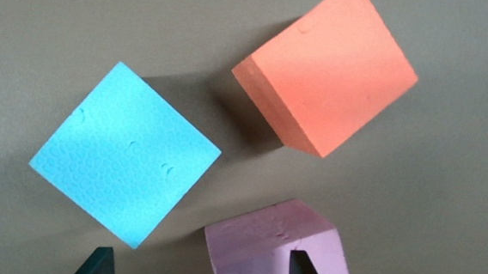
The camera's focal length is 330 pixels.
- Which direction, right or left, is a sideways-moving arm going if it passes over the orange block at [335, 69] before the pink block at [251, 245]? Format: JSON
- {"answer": "left"}
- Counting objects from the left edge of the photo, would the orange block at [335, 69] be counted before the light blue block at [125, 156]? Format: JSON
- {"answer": "no"}
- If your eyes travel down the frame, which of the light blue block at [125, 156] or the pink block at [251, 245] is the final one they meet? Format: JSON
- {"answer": "the pink block"}
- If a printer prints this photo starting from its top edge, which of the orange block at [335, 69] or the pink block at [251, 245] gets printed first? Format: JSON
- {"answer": "the orange block"}
